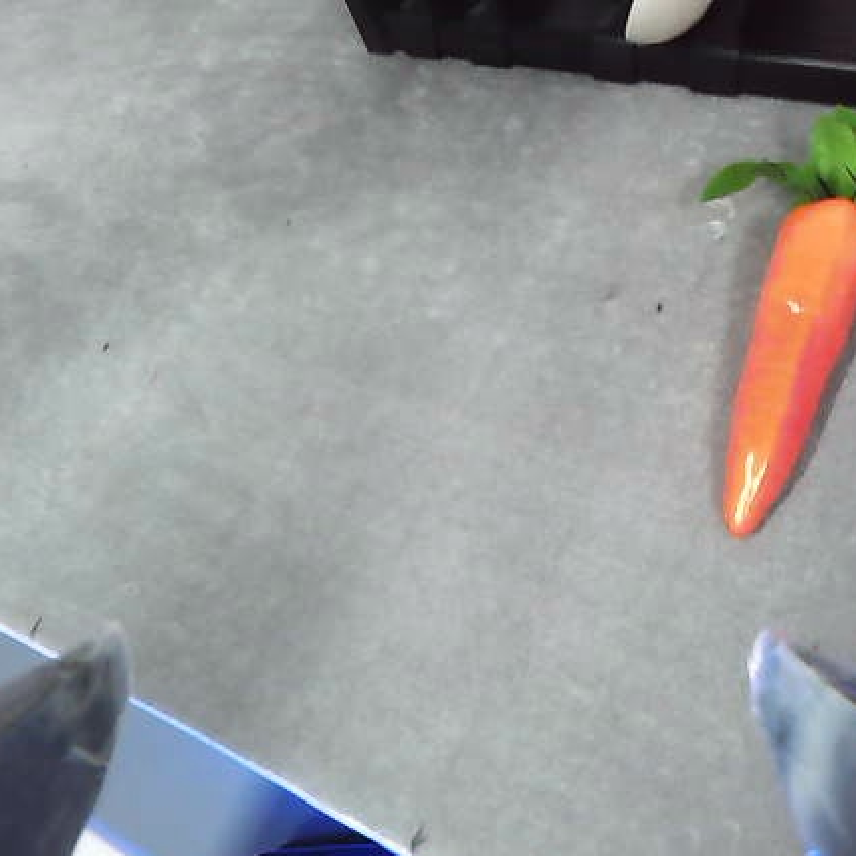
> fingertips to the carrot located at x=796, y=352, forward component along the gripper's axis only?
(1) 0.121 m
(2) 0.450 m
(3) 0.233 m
3
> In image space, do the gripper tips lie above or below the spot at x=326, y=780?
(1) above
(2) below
1
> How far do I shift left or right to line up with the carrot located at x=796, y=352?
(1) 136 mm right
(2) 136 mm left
1
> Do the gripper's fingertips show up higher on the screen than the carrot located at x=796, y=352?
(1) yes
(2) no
2
